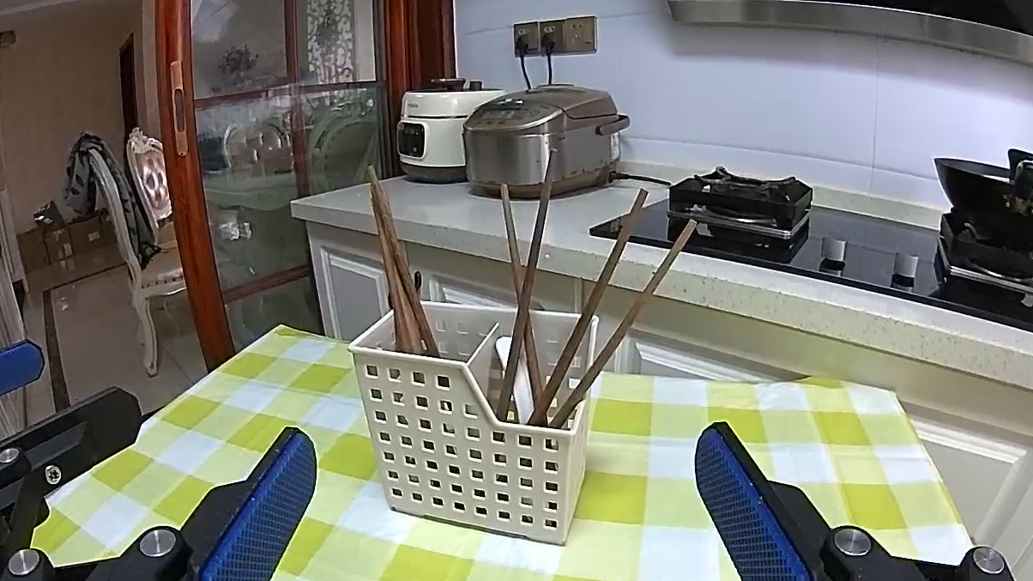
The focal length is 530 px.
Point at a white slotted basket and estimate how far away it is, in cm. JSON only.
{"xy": [449, 461], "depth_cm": 34.3}
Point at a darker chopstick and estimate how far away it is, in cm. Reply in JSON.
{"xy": [577, 395], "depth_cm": 33.3}
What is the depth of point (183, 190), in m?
1.056
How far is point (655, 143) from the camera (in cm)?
118.8
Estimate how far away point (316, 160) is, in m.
1.397
